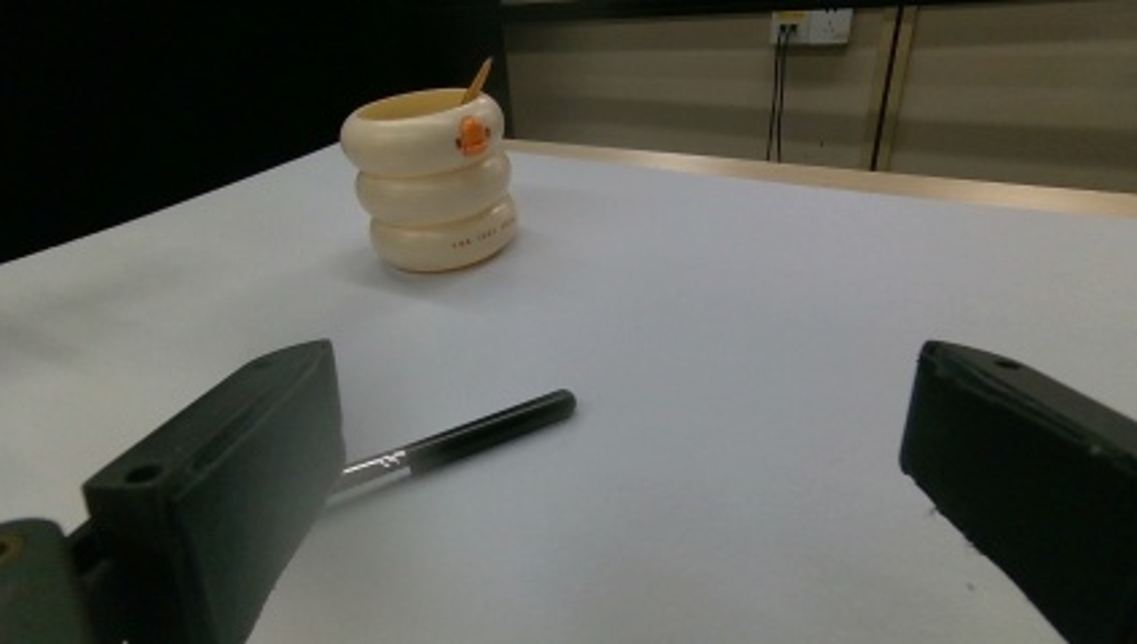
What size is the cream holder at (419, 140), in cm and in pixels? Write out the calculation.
Real size ≈ 9.8 cm
Edge pixels: (356, 192), (510, 169)
Size in the image = √((510 − 356)² + (192 − 169)²) = 156 px
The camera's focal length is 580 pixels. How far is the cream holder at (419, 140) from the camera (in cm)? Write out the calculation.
Distance from the camera = focal length × real size / size in the image = 580 × 9.8 / 156 = 36.4 cm
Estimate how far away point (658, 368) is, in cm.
27.6
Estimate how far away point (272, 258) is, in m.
0.434
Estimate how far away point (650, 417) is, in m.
0.249
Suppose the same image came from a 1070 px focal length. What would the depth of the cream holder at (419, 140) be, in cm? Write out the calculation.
Distance from the camera = focal length × real size / size in the image = 1070 × 9.8 / 156 = 67.2 cm
